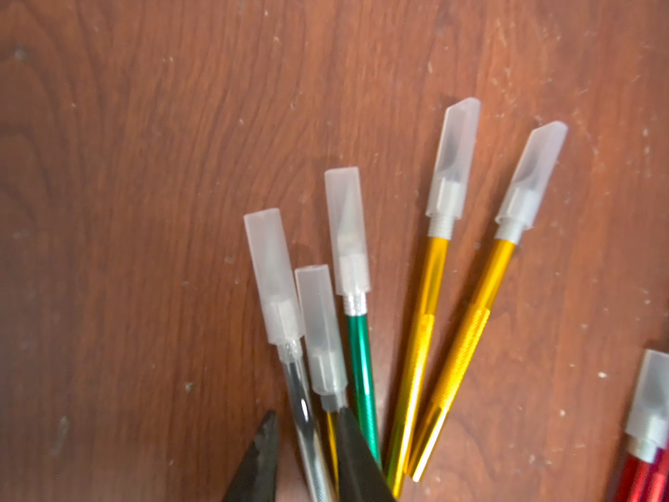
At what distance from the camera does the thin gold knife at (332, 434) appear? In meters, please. Approximately 0.099m
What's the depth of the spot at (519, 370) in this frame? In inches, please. Approximately 5.2in
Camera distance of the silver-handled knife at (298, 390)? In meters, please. Approximately 0.096m
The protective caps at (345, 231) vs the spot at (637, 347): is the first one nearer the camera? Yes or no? Yes
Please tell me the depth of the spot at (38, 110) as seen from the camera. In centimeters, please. Approximately 7.9cm
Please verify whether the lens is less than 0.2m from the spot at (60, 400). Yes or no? Yes
